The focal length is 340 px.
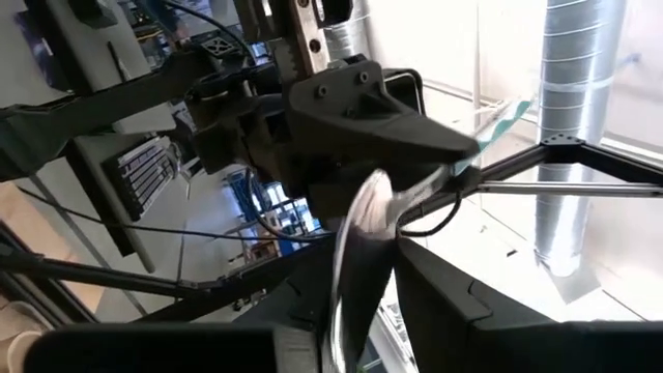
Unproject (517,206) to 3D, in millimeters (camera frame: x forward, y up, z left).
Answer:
(3015, -150, -1655)

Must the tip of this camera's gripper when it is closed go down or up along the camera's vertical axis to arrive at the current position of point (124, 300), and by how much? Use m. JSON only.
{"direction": "down", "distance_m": 0.749}

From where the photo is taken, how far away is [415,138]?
0.416 feet

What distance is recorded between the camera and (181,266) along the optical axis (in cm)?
344.7

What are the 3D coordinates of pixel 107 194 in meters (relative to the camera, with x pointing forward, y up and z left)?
(0.737, -0.009, 0.503)

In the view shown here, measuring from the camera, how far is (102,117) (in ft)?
1.469

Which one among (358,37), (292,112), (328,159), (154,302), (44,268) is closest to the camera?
(292,112)

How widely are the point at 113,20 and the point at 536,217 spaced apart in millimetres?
2391

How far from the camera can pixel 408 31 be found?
3397 mm

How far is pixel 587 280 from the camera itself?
2.438 m

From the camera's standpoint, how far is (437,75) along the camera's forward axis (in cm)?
326.6

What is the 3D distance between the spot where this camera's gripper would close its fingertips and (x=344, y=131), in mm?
53

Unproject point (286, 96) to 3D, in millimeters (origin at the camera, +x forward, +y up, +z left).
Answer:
(149, 41, 21)

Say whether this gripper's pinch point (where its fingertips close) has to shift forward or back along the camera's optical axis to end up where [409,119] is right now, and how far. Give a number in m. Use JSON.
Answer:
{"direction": "forward", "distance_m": 0.029}

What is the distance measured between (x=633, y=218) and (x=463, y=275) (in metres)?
2.682

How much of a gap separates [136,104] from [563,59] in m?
1.843

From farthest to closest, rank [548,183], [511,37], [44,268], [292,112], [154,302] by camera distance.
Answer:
1. [154,302]
2. [511,37]
3. [548,183]
4. [44,268]
5. [292,112]

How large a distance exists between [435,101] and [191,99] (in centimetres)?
346.8

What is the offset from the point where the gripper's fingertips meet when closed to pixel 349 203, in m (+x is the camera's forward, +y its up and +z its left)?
(0.051, 0.013, 0.003)

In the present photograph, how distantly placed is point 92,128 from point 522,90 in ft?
8.804

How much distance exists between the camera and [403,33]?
3.500m

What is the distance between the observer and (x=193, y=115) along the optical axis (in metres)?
0.286

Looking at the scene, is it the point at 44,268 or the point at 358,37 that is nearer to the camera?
the point at 44,268

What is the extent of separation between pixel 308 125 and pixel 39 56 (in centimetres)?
318.1

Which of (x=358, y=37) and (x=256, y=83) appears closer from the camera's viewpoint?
(x=256, y=83)

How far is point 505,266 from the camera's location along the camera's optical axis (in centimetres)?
347.2
